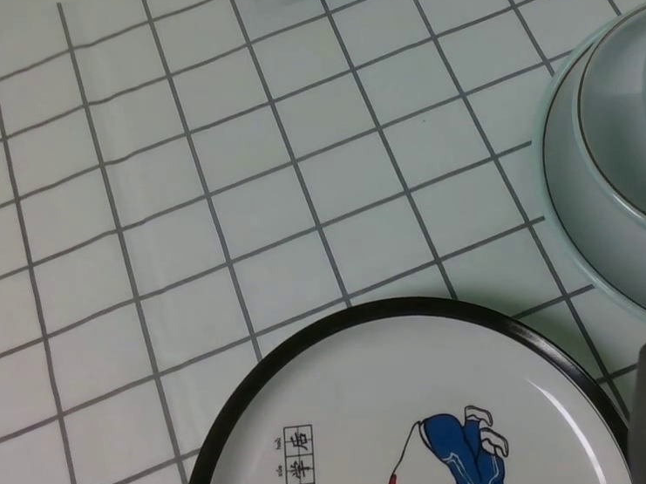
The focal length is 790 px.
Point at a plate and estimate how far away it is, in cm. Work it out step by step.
Location: (414, 405)
Endpoints: (228, 400), (608, 400)
Size in pixels = 608 − 228 = 380 px
Actual size ≈ 16.0 cm
Depth = focal length × actual size / size in pixels = 790 × 16.0 / 380 = 33.3 cm
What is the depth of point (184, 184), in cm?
40.9
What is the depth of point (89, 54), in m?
0.448
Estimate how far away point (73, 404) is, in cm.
36.8
